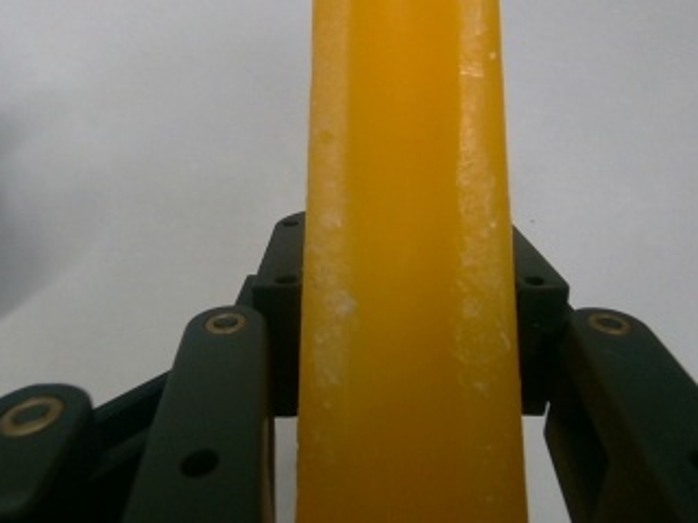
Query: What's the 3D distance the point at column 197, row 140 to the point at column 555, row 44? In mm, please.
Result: Best guess: 170 millimeters.
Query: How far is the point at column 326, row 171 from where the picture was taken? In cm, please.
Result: Estimated at 7.8 centimeters.
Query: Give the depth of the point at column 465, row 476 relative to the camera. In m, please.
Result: 0.067 meters from the camera.
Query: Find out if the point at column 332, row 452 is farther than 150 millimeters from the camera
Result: No
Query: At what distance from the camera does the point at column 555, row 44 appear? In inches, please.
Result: 8.7 inches.
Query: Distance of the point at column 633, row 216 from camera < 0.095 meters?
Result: No
